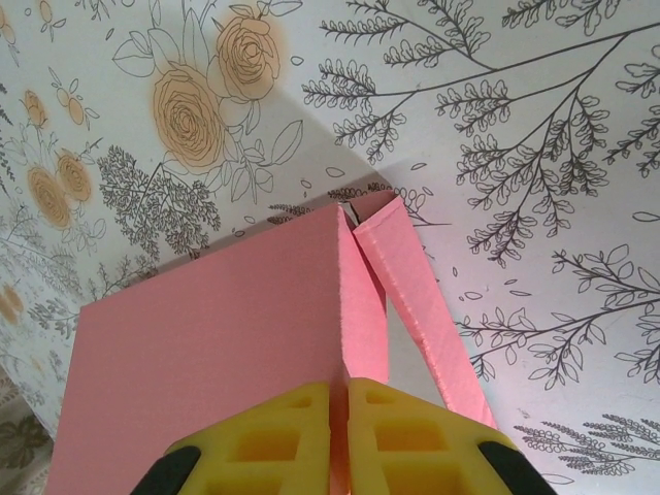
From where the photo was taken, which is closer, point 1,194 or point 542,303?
point 542,303

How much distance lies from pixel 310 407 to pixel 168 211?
0.145m

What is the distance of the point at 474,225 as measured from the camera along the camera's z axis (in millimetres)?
119

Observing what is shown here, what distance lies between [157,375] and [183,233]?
0.067 m

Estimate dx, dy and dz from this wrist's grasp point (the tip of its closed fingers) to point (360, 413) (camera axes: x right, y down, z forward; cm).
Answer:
(0.4, -0.5, -2.0)

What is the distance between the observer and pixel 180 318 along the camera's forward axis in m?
0.159

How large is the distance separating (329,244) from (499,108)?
5.9 cm

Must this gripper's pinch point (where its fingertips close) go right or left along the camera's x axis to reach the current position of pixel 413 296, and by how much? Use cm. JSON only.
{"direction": "right", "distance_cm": 2.4}

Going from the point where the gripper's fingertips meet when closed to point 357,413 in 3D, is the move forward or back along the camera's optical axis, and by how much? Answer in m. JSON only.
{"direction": "back", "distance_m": 0.020}

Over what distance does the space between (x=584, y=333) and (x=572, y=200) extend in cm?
4.1

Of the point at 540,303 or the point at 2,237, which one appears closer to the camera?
the point at 540,303

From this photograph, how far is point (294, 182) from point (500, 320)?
0.084m

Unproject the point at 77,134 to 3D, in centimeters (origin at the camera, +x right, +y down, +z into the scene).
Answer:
(-13.1, -5.8, 20.4)

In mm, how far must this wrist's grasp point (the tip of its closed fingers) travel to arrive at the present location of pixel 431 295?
52

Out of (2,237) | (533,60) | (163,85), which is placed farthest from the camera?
(2,237)

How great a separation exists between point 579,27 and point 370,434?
9.6cm

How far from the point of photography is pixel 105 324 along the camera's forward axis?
19.8cm

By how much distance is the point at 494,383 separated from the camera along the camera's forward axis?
13.8cm

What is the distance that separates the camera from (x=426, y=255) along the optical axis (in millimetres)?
132

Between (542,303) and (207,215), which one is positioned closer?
(542,303)

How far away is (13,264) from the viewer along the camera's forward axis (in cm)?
32.4

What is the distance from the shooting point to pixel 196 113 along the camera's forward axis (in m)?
0.157

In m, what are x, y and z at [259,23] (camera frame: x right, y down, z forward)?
(-0.024, -0.072, 0.128)

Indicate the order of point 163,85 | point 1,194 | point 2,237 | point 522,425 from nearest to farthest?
point 522,425 < point 163,85 < point 1,194 < point 2,237

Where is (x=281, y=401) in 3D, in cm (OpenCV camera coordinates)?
(-1.0, 3.1, 8.0)

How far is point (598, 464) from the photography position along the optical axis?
0.131 meters

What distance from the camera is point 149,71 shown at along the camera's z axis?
16.1 centimetres
